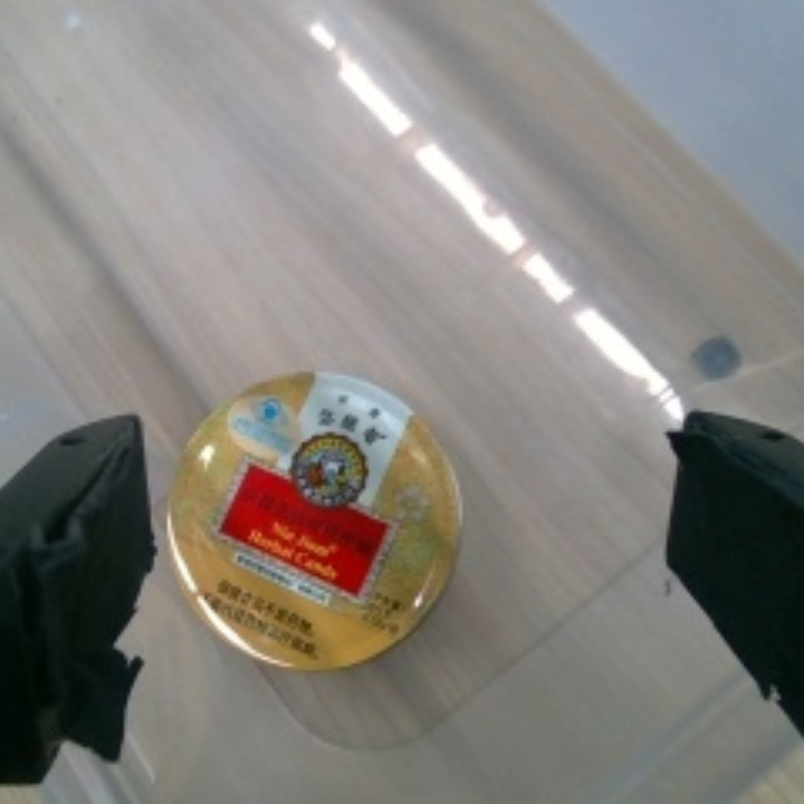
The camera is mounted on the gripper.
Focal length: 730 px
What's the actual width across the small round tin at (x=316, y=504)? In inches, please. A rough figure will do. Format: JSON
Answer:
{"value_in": 3}
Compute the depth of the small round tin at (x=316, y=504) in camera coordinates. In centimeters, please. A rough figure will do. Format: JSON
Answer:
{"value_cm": 17}
